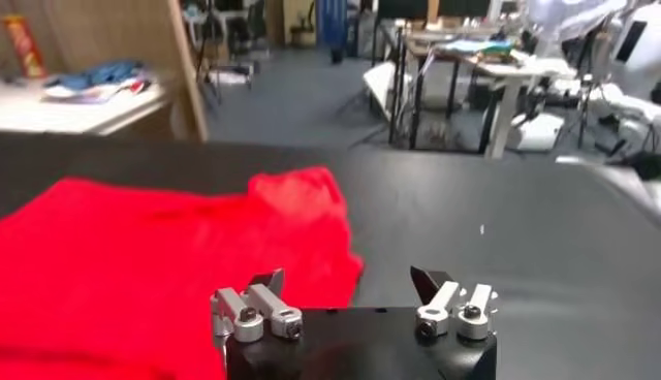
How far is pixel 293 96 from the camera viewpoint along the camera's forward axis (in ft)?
13.118

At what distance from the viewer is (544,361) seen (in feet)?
1.001

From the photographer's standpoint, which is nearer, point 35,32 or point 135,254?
point 135,254

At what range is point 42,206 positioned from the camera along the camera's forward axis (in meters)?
0.501

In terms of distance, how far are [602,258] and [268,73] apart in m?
5.122

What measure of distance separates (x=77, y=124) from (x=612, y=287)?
1130 mm

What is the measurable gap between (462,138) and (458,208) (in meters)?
2.533

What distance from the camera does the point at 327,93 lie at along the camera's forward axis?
160.49 inches

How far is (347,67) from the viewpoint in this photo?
5353mm

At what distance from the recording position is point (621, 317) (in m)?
0.345

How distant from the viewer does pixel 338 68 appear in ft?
17.342

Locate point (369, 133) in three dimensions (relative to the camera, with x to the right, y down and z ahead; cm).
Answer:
(31.7, -53.7, 293.7)

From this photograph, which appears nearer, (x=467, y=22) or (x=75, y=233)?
(x=75, y=233)

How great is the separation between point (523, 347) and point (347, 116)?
3.176 m

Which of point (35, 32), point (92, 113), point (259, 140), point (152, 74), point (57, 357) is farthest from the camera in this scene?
point (259, 140)

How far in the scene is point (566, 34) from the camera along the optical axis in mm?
1286

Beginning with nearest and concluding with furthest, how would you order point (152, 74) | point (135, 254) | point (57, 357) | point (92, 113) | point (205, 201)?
point (57, 357)
point (135, 254)
point (205, 201)
point (92, 113)
point (152, 74)

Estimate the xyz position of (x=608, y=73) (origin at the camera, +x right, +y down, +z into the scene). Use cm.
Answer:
(121.0, -53.4, 147.2)

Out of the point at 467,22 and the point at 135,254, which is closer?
the point at 135,254

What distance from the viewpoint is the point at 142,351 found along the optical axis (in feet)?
1.012

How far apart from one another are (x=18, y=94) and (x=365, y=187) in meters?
1.224

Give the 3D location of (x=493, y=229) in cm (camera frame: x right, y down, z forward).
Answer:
(22.3, 4.7, 47.0)

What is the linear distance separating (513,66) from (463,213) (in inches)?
47.75
